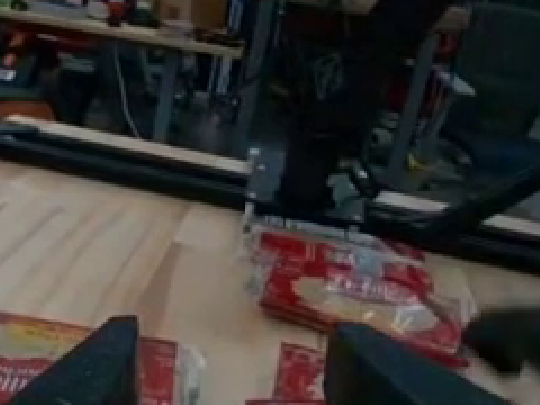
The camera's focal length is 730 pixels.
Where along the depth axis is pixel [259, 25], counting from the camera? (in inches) Roughly 117.2 in.
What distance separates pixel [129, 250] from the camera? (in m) That's 0.628 m.
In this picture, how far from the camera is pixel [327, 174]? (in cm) Pixel [327, 174] sits about 76.8 cm away.
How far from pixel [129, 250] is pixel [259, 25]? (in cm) My estimate is 246.8 cm.
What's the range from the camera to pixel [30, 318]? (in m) Roughly 0.477 m.
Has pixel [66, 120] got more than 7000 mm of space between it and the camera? nope
